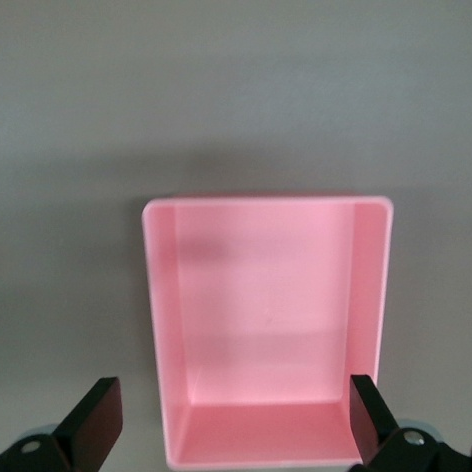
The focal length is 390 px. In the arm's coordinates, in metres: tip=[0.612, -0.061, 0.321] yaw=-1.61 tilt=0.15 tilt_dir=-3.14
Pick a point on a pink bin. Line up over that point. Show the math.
Pink bin: at (269, 284)
Where the gripper would land: (247, 221)
Error right in the image: about 0.026 m
Error up in the image: about -0.084 m
Image right, in the arm's axes = (cos(yaw), sin(yaw)) = (cos(-1.61), sin(-1.61)) = (-0.039, -0.999)
Image up, in the arm's axes = (-sin(yaw), cos(yaw)) = (0.999, -0.039)
Move = error right * image right + error up * image up = 0.026 * (-0.039, -0.999) + (-0.084) * (0.999, -0.039) = (-0.085, -0.023) m
New position = tip + move = (0.612, -0.061) + (-0.085, -0.023) = (0.527, -0.084) m
Distance to move = sqrt((-0.085)^2 + (-0.023)^2) = 0.088 m
Lined up to begin with (within 0.02 m)? 0.088 >= 0.02, so no
